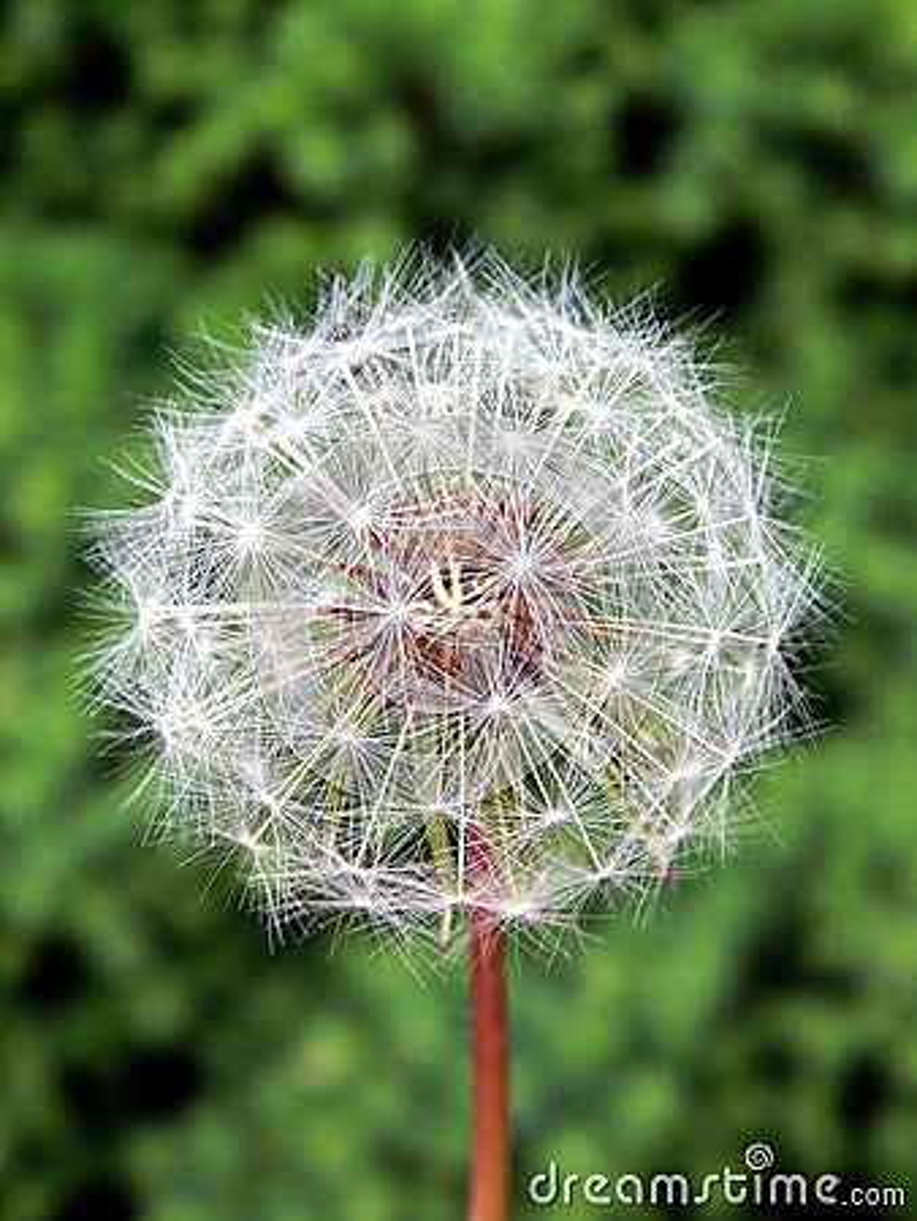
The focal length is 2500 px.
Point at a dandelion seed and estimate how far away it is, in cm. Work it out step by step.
Location: (454, 603)
Edges: (96, 657), (812, 560)
Span in the image = √((812 - 96)² + (657 - 560)²) = 723 px
Physical span ≈ 4.8 cm
Depth = focal length · physical span / span in the image = 2500 · 4.8 / 723 = 16.6 cm
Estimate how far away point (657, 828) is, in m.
0.16
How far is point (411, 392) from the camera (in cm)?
17.2
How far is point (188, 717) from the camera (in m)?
0.17
